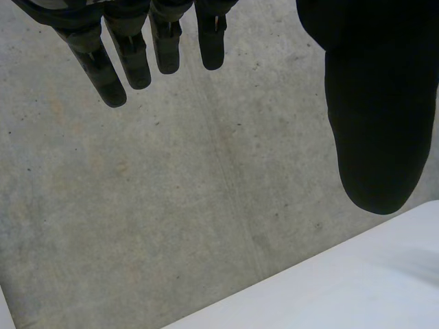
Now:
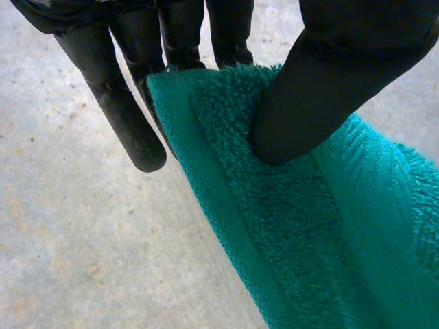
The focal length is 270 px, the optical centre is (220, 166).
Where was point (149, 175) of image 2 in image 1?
[175, 92]
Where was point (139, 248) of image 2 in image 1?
[162, 156]
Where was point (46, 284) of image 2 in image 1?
[83, 174]
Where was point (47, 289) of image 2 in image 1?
[83, 178]
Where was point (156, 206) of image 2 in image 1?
[179, 122]
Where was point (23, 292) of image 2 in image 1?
[64, 176]
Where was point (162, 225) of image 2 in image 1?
[183, 140]
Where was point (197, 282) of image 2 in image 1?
[208, 192]
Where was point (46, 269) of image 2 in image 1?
[82, 161]
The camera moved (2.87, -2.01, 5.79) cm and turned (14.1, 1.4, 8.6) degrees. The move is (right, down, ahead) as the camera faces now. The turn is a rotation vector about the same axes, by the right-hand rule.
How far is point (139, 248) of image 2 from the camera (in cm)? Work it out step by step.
Match in image 1: (162, 156)
Lens distortion: small
With the camera's turn undone = (162, 156) rotated by (-14.1, -1.4, -8.6) degrees = (158, 233)
Shift in x = 158 - 139 = 19 px
Pixels from centre = 158 - 220 = -62 px
Depth = (focal length × move right - pixels from centre × move ahead) / shift = (270 × 2.87 - (-62) × 5.79) / 19 = (774.9 - (-358.98)) / 19 = 1133.88 / 19 = 59.7 cm
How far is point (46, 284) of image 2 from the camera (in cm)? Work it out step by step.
Match in image 1: (83, 174)
Lens distortion: small
With the camera's turn undone = (83, 174) rotated by (-14.1, -1.4, -8.6) degrees = (76, 265)
Shift in x = 76 - 46 = 30 px
Pixels from centre = 76 - 220 = -144 px
Depth = (focal length × move right - pixels from centre × move ahead) / shift = (270 × 2.87 - (-144) × 5.79) / 30 = (774.9 - (-833.76)) / 30 = 1608.66 / 30 = 53.6 cm
